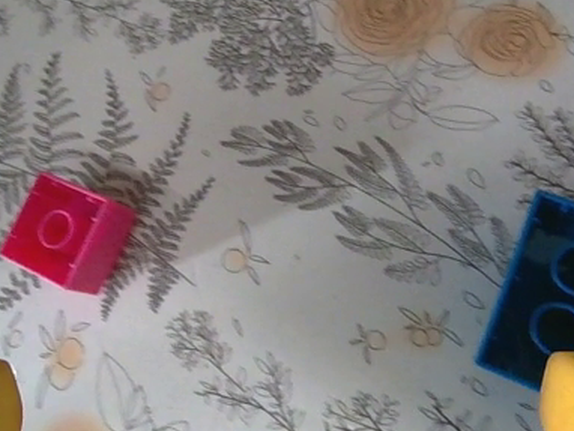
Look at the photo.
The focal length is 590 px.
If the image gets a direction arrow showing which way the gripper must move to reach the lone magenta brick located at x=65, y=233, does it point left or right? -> left
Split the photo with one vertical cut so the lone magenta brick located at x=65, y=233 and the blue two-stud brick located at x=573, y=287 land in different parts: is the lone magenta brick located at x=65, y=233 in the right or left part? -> left
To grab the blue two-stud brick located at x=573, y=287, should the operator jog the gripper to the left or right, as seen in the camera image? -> right
